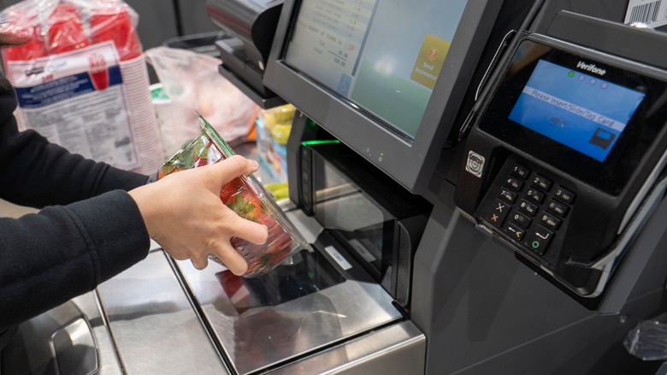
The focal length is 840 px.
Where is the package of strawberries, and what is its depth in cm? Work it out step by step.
Location: (240, 203)
Opposite edges: (191, 139), (285, 259)
Apparent span = √((285 − 191)² + (259 − 139)²) = 152 px
Real span ≈ 16.5 cm
Distance = focal length × real span ÷ apparent span = 840 × 16.5 ÷ 152 = 91.2 cm
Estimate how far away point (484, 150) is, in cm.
79.7
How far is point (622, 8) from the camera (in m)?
0.824
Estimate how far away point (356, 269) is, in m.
1.053
